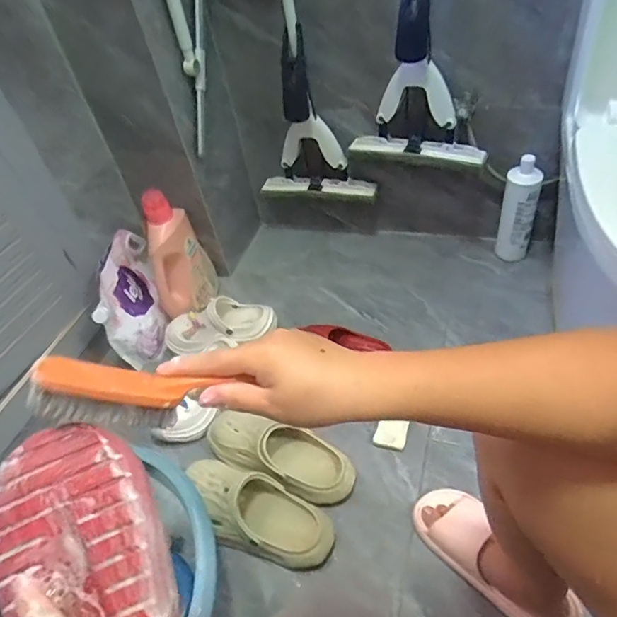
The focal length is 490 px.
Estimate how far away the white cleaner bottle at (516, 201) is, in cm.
116.9
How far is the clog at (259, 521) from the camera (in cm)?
83.3
